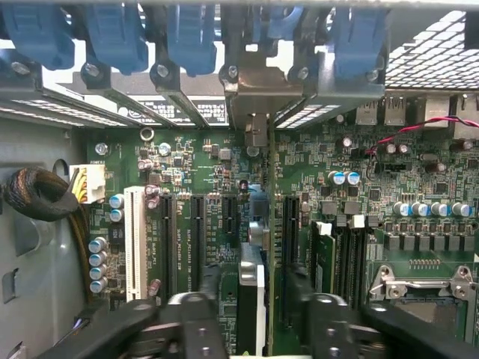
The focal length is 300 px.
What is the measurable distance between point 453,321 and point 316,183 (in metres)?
0.140

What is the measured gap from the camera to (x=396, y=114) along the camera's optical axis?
7.09 inches

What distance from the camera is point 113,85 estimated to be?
0.088 metres

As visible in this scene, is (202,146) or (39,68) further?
(202,146)

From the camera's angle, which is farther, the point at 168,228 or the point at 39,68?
the point at 168,228

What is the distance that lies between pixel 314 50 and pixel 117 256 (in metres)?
0.179

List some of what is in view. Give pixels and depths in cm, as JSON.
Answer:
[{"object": "CPU socket", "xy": [426, 289], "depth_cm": 20.3}, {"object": "gpu", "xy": [251, 281], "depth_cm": 13.1}]

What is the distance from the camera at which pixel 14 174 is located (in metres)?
0.137

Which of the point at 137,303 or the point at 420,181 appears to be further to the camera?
the point at 420,181

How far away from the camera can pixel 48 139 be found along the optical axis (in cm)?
16.6

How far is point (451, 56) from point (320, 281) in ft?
0.456

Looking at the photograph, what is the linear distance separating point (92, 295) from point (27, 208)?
9.2 centimetres

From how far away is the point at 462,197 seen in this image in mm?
200

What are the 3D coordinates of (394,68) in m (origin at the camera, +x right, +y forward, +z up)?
(0.068, 0.127, 0.050)

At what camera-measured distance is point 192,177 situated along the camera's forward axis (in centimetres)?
19.7

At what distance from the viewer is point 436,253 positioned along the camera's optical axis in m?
0.203

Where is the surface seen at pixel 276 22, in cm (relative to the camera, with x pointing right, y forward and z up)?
(1.0, 7.6, 4.2)

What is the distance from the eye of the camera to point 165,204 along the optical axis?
190 millimetres
